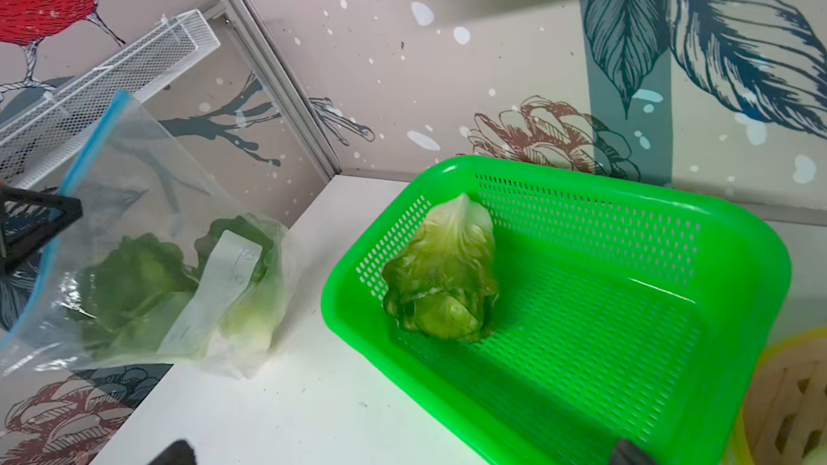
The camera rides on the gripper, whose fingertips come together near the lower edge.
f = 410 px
the green basket located at column 646, row 277 side relative to gripper (left/right): right
the green basket located at column 646, row 277 forward separation from the fingertips along the approach axis: 28.7 cm
